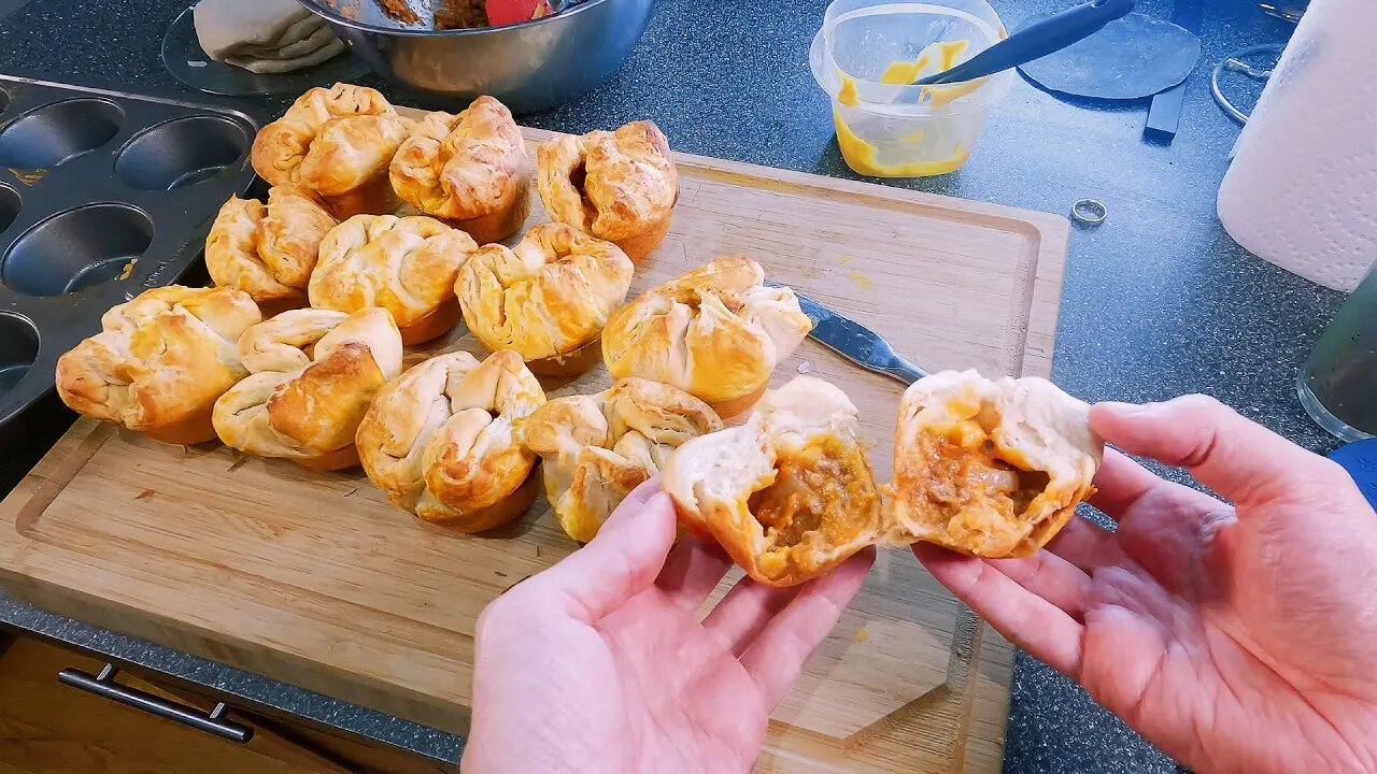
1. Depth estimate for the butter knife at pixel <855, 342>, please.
It's about 0.406 m away.
